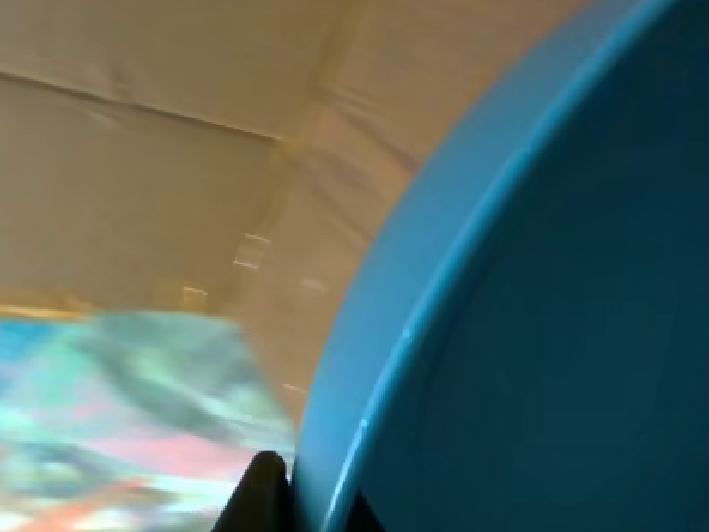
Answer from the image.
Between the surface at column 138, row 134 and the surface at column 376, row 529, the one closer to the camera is the surface at column 376, row 529.
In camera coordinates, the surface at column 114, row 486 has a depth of 28.4 inches.
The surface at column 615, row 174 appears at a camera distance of 4.7 inches.
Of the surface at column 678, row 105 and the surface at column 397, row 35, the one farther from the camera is the surface at column 397, row 35.
